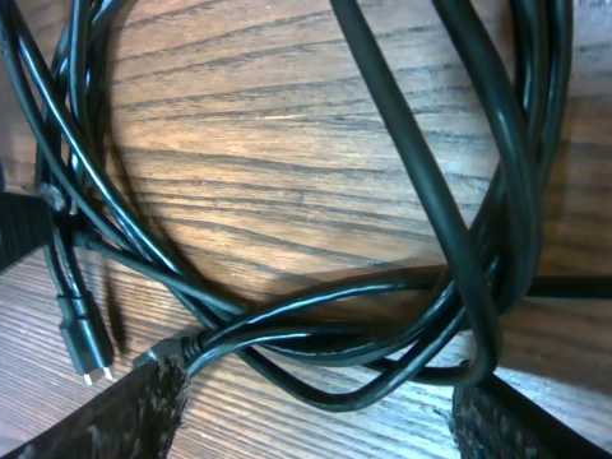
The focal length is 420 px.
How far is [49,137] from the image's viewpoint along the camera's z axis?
141 millimetres

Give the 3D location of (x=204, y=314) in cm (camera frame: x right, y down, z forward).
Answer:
(-3.2, 2.7, 13.5)

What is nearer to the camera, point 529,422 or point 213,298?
point 529,422

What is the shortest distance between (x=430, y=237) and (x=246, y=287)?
0.060 m

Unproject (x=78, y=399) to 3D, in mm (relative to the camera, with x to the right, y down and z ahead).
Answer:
(-107, 80, 197)

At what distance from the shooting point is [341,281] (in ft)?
0.371

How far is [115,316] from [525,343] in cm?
14.7

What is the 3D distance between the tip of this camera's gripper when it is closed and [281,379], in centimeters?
3.7

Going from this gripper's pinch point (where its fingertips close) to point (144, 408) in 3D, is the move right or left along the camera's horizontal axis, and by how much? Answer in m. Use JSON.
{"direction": "left", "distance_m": 0.033}

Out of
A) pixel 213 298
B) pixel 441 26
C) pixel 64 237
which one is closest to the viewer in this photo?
pixel 441 26

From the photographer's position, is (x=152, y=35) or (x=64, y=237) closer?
(x=152, y=35)

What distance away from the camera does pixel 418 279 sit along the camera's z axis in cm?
10.2

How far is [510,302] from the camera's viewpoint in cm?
8.7

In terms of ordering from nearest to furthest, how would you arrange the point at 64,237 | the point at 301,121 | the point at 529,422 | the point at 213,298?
the point at 529,422
the point at 301,121
the point at 213,298
the point at 64,237

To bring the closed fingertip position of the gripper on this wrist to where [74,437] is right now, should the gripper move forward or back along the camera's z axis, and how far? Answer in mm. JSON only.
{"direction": "back", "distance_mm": 33}

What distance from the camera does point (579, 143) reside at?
8.1cm

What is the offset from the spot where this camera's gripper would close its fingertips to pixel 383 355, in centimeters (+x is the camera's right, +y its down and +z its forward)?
(1.6, -0.2, 1.0)

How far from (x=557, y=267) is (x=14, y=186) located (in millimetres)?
201

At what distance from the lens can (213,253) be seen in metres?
0.134

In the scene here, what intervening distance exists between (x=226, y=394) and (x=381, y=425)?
58 mm

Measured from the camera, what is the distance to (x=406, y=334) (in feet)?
0.324

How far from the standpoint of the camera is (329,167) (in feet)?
0.353

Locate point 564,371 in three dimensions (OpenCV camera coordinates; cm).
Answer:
(6.0, 3.3, 9.3)

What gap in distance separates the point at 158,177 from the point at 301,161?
0.176ft

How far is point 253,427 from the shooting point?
0.480 ft

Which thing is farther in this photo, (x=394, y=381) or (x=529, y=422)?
(x=394, y=381)

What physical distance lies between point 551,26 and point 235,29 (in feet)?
0.247
